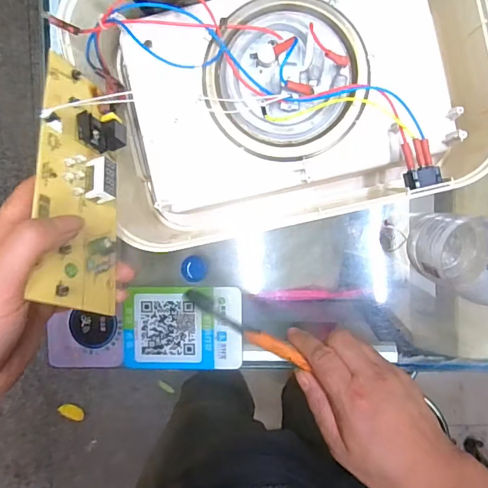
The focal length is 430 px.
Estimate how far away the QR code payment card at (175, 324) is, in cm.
45.3
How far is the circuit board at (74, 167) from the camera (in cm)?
31.1
